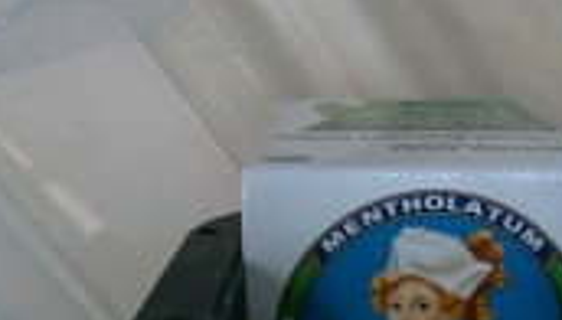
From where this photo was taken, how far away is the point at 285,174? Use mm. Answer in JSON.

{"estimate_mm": 83}

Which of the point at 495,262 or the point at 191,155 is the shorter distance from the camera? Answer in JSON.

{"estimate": "point at 495,262"}

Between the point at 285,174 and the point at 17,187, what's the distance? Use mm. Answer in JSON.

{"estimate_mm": 123}

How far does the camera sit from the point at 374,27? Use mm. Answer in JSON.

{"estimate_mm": 170}

